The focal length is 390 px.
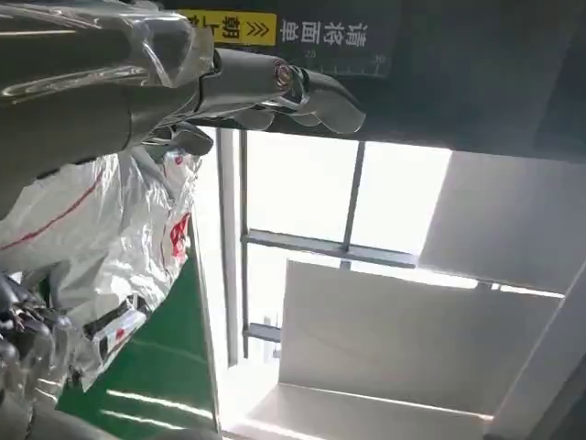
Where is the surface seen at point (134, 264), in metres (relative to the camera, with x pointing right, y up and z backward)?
(-0.244, -0.068, -0.585)

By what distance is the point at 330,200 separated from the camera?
288.7 cm

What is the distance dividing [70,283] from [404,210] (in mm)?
2491

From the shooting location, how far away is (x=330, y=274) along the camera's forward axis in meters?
2.915

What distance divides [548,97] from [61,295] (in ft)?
1.750

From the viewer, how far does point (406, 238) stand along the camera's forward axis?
2.857 metres

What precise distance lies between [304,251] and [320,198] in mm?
497

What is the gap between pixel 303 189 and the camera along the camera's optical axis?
2.909 m

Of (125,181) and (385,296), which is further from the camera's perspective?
(385,296)

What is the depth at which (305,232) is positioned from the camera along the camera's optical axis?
313.3cm

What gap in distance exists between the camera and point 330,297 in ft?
9.884

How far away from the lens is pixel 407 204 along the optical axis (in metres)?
2.708

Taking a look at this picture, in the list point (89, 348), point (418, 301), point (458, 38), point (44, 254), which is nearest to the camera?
point (458, 38)

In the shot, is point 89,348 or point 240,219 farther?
point 240,219

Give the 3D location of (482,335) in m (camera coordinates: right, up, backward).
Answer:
(1.293, -0.793, -2.759)

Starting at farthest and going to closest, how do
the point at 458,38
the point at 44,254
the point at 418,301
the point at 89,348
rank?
the point at 418,301 → the point at 89,348 → the point at 44,254 → the point at 458,38

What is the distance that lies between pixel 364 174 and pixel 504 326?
4.469ft

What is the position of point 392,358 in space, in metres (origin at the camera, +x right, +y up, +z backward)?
(0.773, -1.090, -3.126)

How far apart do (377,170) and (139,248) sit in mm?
2233

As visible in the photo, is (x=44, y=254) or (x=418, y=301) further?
(x=418, y=301)

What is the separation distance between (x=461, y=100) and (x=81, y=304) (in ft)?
1.605

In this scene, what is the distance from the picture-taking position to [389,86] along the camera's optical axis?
0.269 meters

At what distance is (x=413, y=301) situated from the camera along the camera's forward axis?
9.190 ft
